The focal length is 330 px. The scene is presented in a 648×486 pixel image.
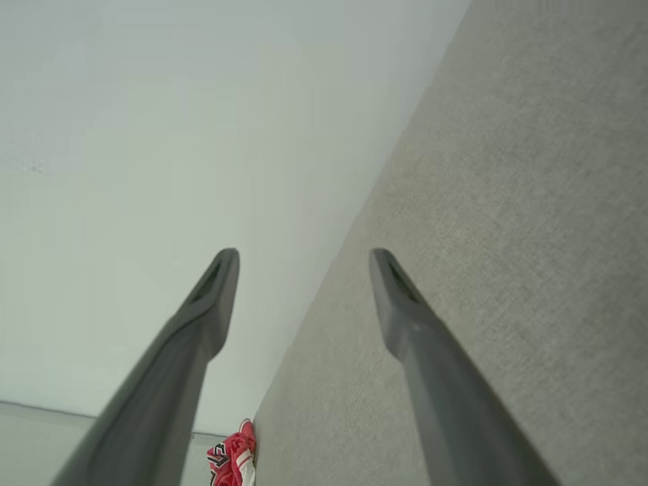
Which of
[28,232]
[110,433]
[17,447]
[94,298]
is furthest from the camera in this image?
[17,447]

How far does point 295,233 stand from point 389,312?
1.889 ft

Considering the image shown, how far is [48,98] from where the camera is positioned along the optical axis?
1.589ft

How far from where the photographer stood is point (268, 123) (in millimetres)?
542

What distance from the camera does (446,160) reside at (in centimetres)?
27.5

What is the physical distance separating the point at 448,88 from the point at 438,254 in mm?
175

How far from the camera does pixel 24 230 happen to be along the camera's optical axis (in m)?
0.594

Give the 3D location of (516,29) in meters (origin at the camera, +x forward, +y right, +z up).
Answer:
(0.246, 0.142, 0.158)

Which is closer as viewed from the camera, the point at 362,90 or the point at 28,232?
the point at 362,90

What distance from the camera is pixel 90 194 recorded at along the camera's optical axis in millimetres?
574

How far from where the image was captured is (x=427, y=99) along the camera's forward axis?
0.357 metres

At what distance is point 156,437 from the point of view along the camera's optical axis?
57 millimetres

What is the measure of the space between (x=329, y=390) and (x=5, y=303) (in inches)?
31.62

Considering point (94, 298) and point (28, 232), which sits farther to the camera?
point (94, 298)

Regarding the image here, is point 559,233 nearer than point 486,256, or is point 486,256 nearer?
point 559,233

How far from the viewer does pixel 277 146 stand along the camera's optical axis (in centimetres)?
56.3

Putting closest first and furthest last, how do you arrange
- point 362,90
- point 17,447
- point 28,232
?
1. point 362,90
2. point 28,232
3. point 17,447

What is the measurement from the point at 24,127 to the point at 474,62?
669mm

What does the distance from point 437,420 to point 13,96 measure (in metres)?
0.719

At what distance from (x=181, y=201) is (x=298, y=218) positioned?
0.222 metres

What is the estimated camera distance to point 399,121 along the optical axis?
0.560 metres

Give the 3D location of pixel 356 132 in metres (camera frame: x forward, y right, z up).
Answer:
(0.564, 0.055, 0.188)

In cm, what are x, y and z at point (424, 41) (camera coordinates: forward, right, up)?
(50.3, 15.3, 30.7)
